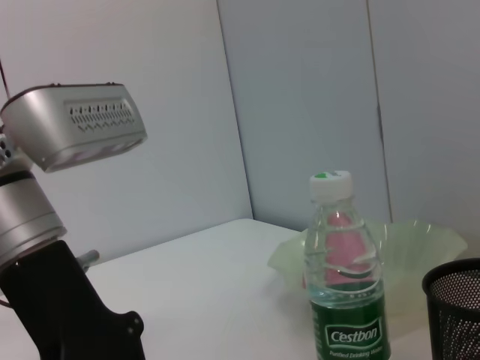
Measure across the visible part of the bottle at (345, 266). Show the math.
Physical size: about 5.8 cm
Opposite edges: (305, 271), (380, 263)
Size in the image = sqrt((380 - 305)^2 + (271 - 263)^2) = 75 px
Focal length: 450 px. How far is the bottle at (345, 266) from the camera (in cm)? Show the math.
Depth = focal length * physical size / size in the image = 450 * 5.8 / 75 = 34.8 cm
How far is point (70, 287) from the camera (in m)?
0.323
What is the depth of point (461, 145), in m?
0.525
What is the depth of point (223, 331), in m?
0.516
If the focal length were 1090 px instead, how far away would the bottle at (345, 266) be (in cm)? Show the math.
Depth = focal length * physical size / size in the image = 1090 * 5.8 / 75 = 84.3 cm
